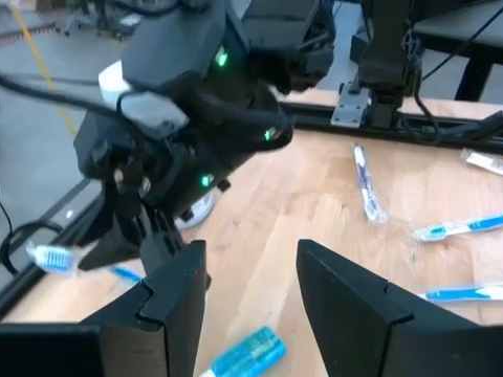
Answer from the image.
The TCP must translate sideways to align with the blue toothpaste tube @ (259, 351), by 1 inch right.
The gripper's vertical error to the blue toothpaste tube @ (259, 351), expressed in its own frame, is 8 inches down.
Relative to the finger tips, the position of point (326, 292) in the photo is lower.
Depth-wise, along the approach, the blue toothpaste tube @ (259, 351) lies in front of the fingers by 6 inches.
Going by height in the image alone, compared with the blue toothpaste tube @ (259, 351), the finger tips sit higher.
